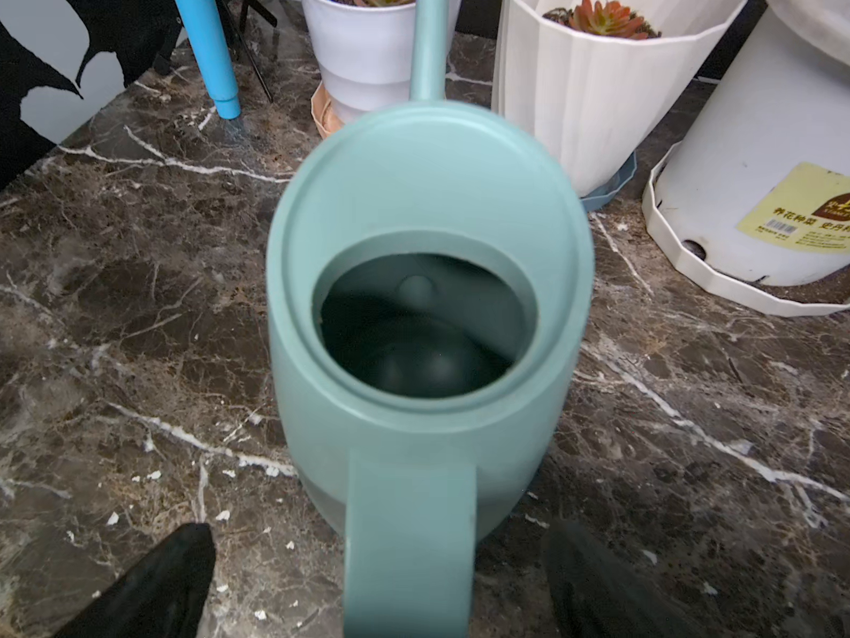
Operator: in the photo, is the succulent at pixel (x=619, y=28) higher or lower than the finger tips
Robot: higher
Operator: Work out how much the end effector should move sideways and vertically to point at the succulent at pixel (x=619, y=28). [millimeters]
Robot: right by 164, then up by 150
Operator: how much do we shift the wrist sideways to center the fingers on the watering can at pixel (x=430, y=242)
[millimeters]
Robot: right by 14
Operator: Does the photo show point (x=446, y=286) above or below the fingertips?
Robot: above
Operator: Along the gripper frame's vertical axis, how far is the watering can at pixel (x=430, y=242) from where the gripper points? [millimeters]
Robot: up by 65
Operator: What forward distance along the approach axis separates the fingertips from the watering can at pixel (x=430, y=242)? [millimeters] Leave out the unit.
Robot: 31
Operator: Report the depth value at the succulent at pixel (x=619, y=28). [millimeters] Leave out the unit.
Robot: 244
